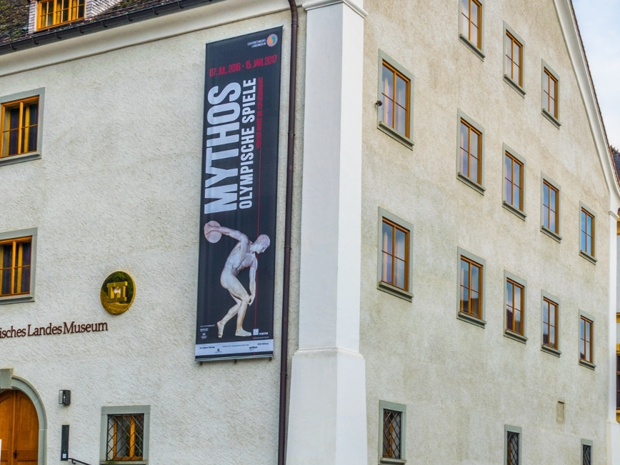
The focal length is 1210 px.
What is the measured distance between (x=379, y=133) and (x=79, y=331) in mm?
6567

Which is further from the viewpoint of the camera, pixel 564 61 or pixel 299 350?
pixel 564 61

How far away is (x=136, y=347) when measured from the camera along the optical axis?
2132 cm

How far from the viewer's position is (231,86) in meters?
21.2

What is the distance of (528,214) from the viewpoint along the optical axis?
2826cm

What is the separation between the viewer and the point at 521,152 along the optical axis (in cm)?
2822

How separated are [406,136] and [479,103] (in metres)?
3.98

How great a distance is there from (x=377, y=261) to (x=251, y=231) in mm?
2273

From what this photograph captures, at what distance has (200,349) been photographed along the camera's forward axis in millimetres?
20334

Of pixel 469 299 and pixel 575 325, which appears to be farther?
pixel 575 325

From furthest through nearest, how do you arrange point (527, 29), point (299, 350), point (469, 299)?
point (527, 29) > point (469, 299) > point (299, 350)

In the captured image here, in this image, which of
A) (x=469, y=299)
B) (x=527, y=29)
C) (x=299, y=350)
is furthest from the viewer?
(x=527, y=29)

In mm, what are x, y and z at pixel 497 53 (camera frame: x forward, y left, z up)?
(27196, -4224, 4026)

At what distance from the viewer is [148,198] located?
857 inches

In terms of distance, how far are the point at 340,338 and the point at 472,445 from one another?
19.8 feet

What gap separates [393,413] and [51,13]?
423 inches

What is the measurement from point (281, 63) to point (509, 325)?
361 inches

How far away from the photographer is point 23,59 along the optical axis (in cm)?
2423

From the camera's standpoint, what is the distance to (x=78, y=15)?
24151 millimetres

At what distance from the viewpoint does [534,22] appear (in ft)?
97.4

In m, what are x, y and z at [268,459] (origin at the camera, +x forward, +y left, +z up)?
(19.36, 0.66, -3.62)

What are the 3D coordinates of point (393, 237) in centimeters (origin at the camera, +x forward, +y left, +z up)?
(2172, -149, -9)

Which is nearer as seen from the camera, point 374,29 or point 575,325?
point 374,29
